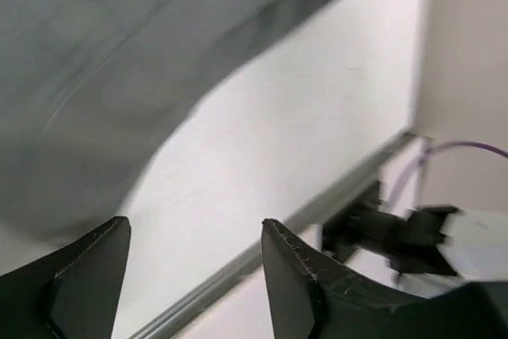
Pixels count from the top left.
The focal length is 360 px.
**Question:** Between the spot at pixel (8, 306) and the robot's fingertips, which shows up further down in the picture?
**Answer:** the spot at pixel (8, 306)

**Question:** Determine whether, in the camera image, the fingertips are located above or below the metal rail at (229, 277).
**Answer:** above

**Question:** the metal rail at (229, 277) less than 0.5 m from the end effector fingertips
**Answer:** yep

